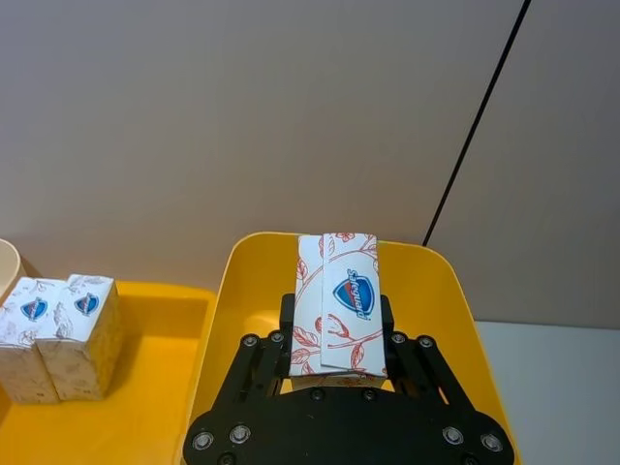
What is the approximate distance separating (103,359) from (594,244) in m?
0.455

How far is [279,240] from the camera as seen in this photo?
1.166 feet

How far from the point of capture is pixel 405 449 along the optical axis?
105 millimetres

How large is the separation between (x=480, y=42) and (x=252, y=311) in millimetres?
318

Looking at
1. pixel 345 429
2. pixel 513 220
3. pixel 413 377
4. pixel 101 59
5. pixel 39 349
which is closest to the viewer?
pixel 345 429

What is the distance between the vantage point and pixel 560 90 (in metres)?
0.262

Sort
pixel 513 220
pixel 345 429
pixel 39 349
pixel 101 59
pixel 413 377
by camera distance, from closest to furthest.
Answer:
pixel 345 429
pixel 413 377
pixel 101 59
pixel 39 349
pixel 513 220

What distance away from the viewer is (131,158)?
30.2cm

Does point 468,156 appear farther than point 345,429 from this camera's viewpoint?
Yes

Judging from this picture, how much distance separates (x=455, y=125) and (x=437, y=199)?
7.0cm

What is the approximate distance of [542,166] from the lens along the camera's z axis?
0.304 metres

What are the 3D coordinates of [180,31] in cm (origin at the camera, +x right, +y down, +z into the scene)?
(-8.2, -12.7, 23.8)

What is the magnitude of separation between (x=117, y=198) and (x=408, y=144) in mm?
249

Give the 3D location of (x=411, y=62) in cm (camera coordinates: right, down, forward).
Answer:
(6.6, -11.3, 25.1)

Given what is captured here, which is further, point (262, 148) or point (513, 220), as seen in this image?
point (513, 220)

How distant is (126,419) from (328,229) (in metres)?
0.244

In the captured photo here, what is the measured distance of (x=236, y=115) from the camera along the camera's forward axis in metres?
0.277

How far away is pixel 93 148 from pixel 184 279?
0.161m

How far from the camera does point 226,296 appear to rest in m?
0.321

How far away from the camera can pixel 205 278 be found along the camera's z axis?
1.313 ft

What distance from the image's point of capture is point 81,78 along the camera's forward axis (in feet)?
0.845

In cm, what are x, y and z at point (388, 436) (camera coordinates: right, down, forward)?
(2.2, 5.9, 10.9)

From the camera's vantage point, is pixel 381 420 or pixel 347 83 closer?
pixel 381 420
